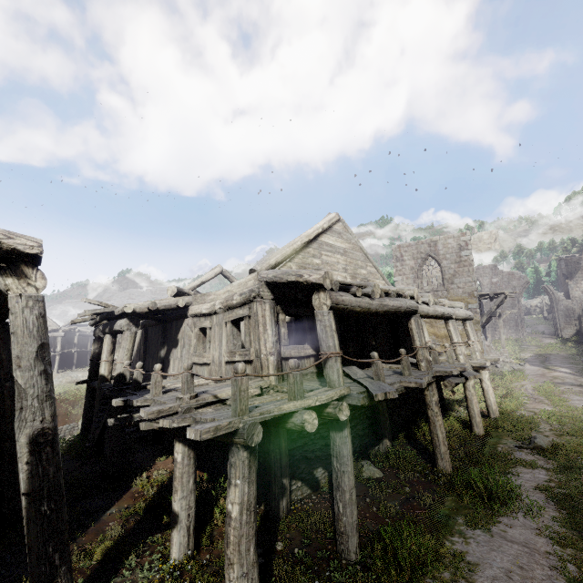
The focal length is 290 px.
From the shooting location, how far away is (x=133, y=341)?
988 cm

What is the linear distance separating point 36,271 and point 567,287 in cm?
5232

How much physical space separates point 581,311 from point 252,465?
48.6 metres

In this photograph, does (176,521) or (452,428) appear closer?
(176,521)

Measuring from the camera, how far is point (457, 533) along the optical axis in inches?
223

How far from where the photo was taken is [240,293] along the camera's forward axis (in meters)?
8.77

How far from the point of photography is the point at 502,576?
4.54 m

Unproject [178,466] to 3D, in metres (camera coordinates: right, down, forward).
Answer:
(-2.22, 3.43, 5.70)

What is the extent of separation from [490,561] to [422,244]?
23.3 meters

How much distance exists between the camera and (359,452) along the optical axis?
9344mm

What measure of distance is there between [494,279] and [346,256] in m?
40.1

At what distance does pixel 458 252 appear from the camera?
23.4 meters

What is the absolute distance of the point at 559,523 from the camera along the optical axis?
584 centimetres

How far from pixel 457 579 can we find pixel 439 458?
14.4ft

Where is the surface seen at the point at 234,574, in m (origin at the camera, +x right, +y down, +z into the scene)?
(-0.75, 3.71, 3.82)

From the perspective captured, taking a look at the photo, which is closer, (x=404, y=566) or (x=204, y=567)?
(x=404, y=566)

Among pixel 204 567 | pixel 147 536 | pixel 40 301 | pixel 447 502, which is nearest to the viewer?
pixel 40 301

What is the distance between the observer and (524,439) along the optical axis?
32.4 feet

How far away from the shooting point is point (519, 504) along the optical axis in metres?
6.19

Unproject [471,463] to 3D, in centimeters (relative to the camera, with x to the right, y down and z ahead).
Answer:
(529, 505, 857)

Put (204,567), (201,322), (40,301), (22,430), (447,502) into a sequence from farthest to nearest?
(201,322) → (447,502) → (204,567) → (40,301) → (22,430)

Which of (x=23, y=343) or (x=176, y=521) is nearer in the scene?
(x=23, y=343)

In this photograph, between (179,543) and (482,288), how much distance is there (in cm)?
4797
